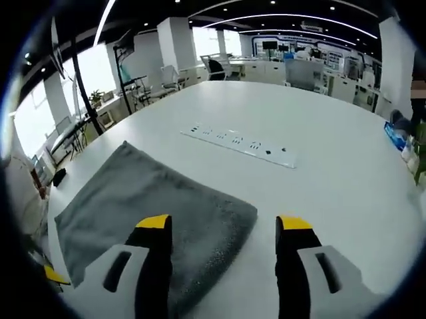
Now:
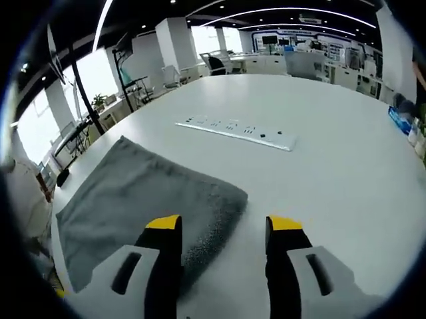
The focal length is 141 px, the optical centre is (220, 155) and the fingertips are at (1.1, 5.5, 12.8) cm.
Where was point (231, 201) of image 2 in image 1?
[243, 217]
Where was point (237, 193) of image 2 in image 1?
[249, 209]
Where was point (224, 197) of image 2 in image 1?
[238, 214]
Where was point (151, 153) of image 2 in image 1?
[157, 162]
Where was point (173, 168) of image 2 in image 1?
[183, 181]
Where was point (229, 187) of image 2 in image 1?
[242, 204]
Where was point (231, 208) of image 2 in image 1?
[244, 223]
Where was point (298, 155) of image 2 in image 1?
[300, 172]
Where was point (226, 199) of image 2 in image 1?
[239, 215]
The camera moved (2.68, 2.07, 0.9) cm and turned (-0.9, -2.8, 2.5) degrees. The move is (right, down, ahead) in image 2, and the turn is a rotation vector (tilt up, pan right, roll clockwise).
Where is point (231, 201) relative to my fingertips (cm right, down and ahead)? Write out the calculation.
In image 1: (243, 217)
Lens distortion: small
Without the rotation = (243, 217) rotated by (0.9, 2.8, -2.5) degrees = (253, 214)
Shift in x = 253 − 231 = 22 px
Pixels from centre = 253 − 220 = 33 px
Depth = (focal length × move right − pixels from centre × move ahead) / shift = (141 × 2.68 − 33 × 0.9) / 22 = (377.88 − 29.7) / 22 = 348.18 / 22 = 15.8 cm
Right of the camera ≈ 1.3 cm
Down from the camera ≈ 5.4 cm
Offset = (right, down, depth) − fingertips = (1.3, 5.4, 15.8) − (1.1, 5.5, 12.8) = (0.2, -0.1, 3.0) cm
Between the fingers? no
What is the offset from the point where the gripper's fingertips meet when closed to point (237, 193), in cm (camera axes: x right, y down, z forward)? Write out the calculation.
In image 1: (249, 209)
Lens distortion: small
Without the rotation = (249, 209) rotated by (0.9, 2.8, -2.5) degrees = (258, 206)
Shift in x = 258 − 237 = 21 px
Pixels from centre = 258 − 220 = 38 px
Depth = (focal length × move right − pixels from centre × move ahead) / shift = (141 × 2.68 − 38 × 0.9) / 21 = (377.88 − 34.2) / 21 = 343.68 / 21 = 16.4 cm
Right of the camera = (x − centre x) × depth / focal length = (237 − 220) × 16.4 / 141 = 2.0 cm
Down from the camera = (y − centre y) × depth / focal length = (193 − 155) × 16.4 / 141 = 4.4 cm
Offset = (right, down, depth) − fingertips = (2.0, 4.4, 16.4) − (1.1, 5.5, 12.8) = (0.9, -1.1, 3.6) cm
Between the fingers? no
